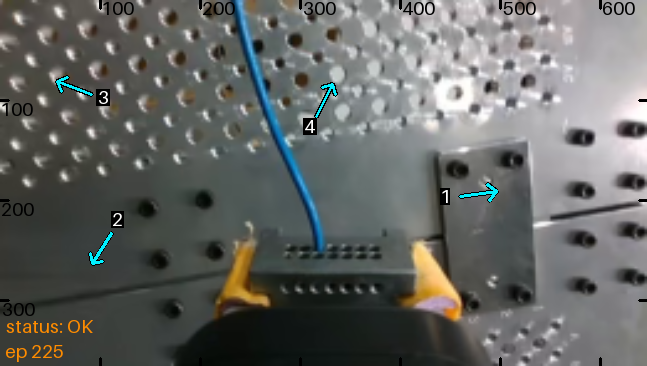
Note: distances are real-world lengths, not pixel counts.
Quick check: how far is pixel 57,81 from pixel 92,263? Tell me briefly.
Around 9.8 cm.
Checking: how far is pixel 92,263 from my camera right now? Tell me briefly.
25.6 cm from the camera.
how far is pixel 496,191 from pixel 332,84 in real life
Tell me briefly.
Estimated: 10.8 cm.
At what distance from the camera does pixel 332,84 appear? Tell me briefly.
Maybe 24.2 cm.
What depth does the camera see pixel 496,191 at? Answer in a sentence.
It's 25.5 cm away.
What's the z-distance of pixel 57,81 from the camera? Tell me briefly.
Close to 23.4 cm.
